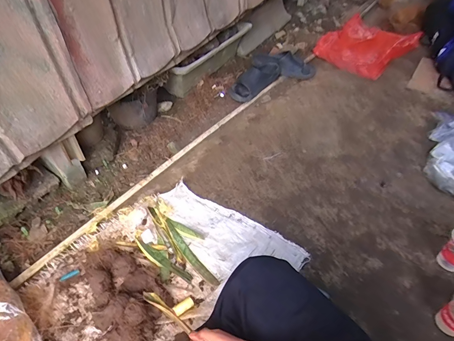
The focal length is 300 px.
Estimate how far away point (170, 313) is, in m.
0.590
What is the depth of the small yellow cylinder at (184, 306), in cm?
75.7
